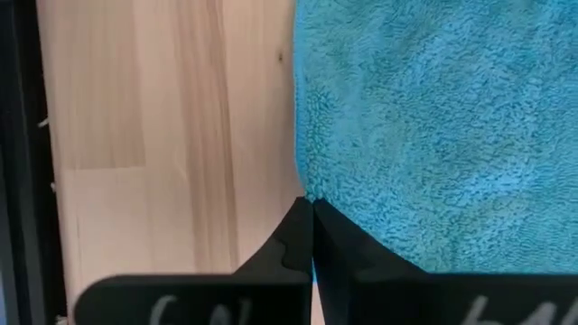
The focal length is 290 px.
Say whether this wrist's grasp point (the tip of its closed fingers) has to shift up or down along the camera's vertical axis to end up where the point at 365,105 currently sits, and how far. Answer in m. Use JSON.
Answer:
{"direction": "up", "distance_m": 0.048}

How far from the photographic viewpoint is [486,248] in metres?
0.151

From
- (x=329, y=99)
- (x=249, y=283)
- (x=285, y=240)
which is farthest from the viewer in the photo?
(x=329, y=99)

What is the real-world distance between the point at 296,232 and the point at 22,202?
16.4cm

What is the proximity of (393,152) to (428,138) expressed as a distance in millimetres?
22

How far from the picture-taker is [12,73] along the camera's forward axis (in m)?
0.149

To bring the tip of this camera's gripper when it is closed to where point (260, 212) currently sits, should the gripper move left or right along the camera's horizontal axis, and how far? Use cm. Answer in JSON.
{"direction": "left", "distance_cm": 2.6}

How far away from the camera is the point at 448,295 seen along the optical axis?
0.034m

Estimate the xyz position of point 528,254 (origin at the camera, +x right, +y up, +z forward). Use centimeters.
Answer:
(12.8, -4.8, 15.4)

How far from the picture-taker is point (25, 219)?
15.4 cm

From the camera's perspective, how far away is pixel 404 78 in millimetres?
152

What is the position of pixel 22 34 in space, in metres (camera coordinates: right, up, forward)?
(-0.137, 0.066, 0.149)

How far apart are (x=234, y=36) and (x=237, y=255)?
121mm

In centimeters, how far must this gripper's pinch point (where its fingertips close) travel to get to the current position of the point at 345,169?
4.3

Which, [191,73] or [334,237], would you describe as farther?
[191,73]

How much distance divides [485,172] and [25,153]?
245 millimetres

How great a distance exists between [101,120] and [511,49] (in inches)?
8.81

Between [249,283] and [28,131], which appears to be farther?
[28,131]

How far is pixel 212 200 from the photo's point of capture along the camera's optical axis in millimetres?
161

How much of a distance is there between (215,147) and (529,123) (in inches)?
6.75

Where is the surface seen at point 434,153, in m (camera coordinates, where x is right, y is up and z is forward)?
(0.078, 0.006, 0.155)

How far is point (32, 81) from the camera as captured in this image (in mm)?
152

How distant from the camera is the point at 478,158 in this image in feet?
0.511

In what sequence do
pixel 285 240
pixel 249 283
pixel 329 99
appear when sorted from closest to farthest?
pixel 249 283 < pixel 285 240 < pixel 329 99

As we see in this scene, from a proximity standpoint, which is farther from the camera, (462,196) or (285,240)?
(462,196)

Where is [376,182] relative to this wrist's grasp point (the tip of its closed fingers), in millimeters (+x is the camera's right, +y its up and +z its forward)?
(34, 9, 39)

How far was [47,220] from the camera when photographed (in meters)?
0.156
